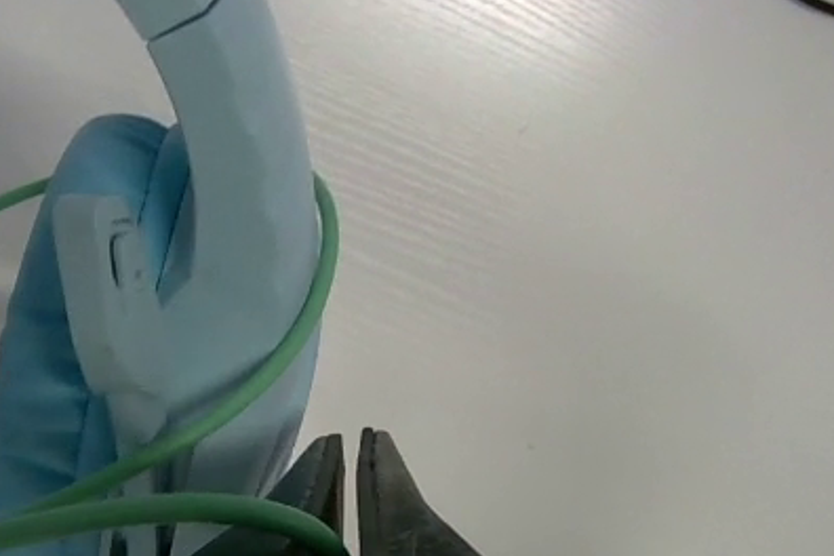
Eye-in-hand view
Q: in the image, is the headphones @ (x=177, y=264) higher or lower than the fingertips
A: higher
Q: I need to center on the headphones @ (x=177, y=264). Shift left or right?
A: left
